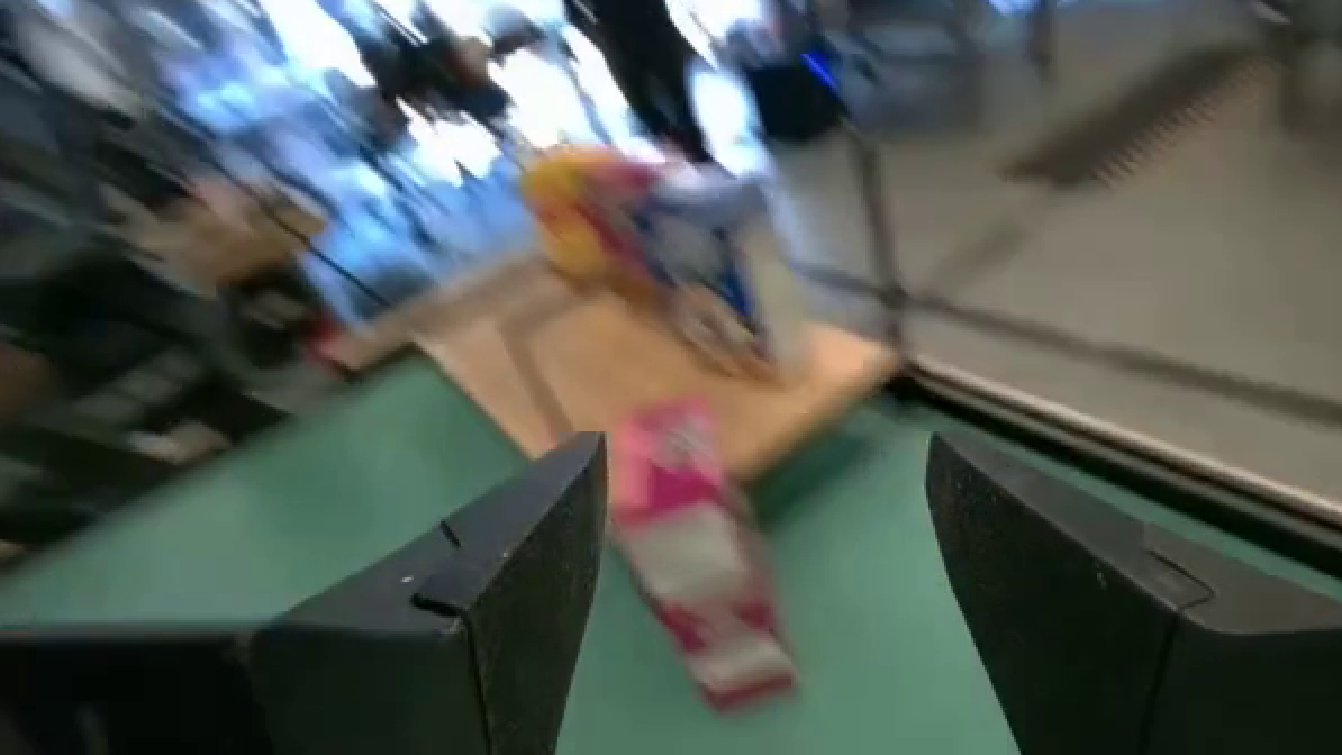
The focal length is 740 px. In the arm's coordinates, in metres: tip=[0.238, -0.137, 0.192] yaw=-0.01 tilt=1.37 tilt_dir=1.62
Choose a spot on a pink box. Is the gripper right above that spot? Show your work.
Pink box: pixel (702, 542)
Where the gripper would land: below the image
Error right in the image ≈ -0.051 m
Error up in the image ≈ 0.105 m
Image right, in the arm's axes = (cos(yaw), sin(yaw)) = (cos(-0.01), sin(-0.01)) = (1.000, -0.010)
Image up, in the arm's axes = (-sin(yaw), cos(yaw)) = (0.010, 1.000)
Move = error right · image right + error up · image up = -0.051 · (1.000, -0.010) + 0.105 · (0.010, 1.000) = (-0.050, 0.106) m
New position = tip + move = (0.238, -0.137) + (-0.050, 0.106) = (0.188, -0.031) m
Length of the move = √((-0.050)² + 0.106²) = 0.117 m
Lined up (within 0.02 m)? 0.117 ≥ 0.02, so no
